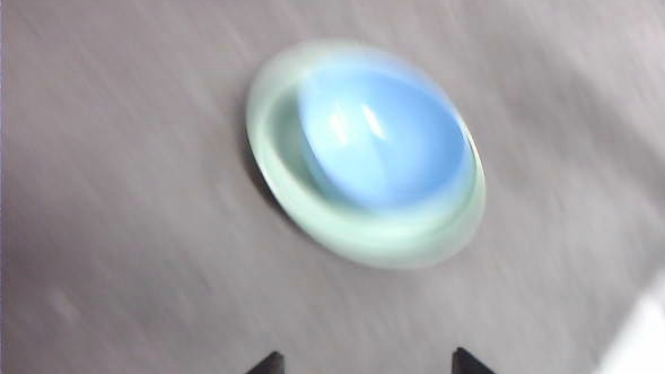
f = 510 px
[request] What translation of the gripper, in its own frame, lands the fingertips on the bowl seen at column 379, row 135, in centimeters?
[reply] right 0.8cm, then up 0.2cm, then forward 35.0cm
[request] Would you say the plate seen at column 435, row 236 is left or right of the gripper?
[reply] right
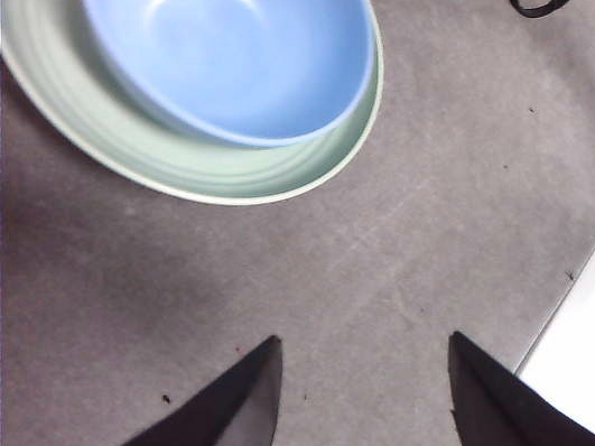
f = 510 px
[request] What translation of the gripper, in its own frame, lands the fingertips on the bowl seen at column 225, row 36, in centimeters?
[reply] left 9.3cm, then up 7.1cm, then forward 25.1cm
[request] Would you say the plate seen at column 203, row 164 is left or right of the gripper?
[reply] left
